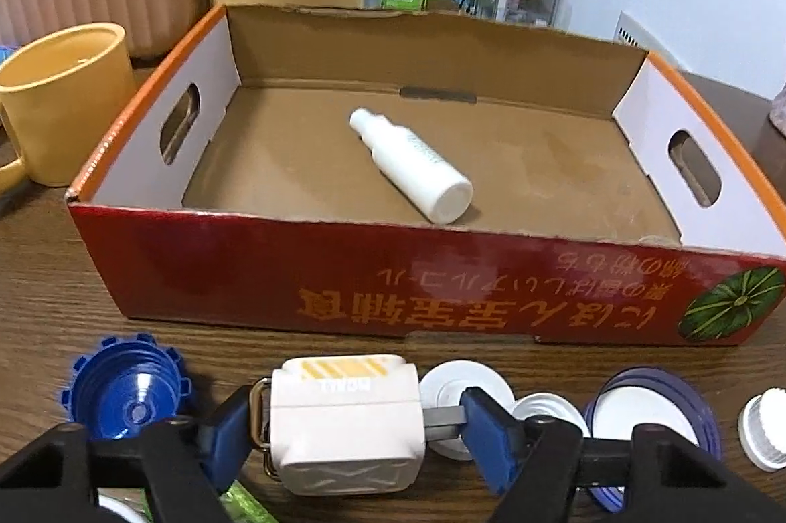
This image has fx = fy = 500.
Operator: If a hand at the photo's centre retreats from the yellow mug, does it go left or right?
Robot: right
Operator: Would it be false to say the blue cap at pixel (126,398) is to the right of the ribbed white cap at pixel (776,426) from the camera's view?
Robot: yes
Operator: Which of the yellow mug or the white bottle at pixel (412,162) could be slid right, as the camera sees it, without getting any closer to the other?
Robot: the white bottle
Operator: For a person standing where the camera is and facing the same way, which hand, left or right, is farther from the ribbed white cap at pixel (776,426)?
Robot: left
Operator: Suppose you stand behind the camera facing the same way. Which shoulder, right or left, is the blue cap at pixel (126,398) closer to?
Robot: left
Operator: Treating the image as a 2D array with row 0 at the bottom, is the white bottle at pixel (412,162) in a higher-numbered row than the ribbed white cap at pixel (776,426)?
Robot: yes
